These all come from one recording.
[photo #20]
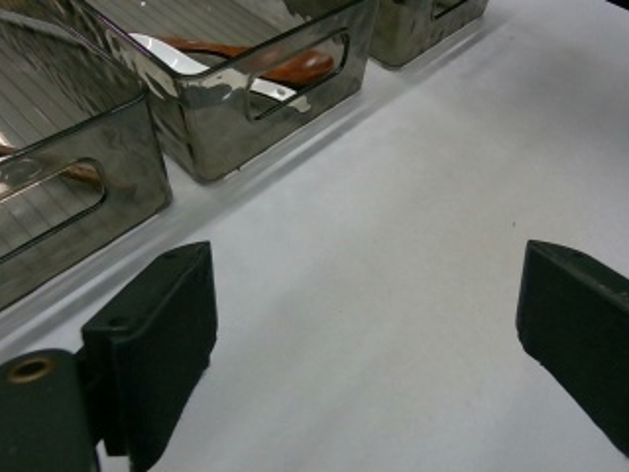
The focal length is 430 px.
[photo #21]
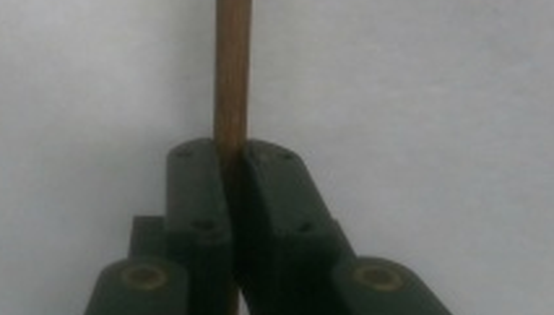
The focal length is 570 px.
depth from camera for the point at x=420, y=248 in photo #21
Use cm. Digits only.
13.4
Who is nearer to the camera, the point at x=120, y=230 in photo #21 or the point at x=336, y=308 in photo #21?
point at x=336, y=308 in photo #21
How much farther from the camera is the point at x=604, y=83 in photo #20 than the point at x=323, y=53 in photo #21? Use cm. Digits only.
24.0
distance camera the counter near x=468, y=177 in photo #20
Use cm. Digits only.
28.2
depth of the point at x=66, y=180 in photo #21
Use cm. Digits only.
11.4
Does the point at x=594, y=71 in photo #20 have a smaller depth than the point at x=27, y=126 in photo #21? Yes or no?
no
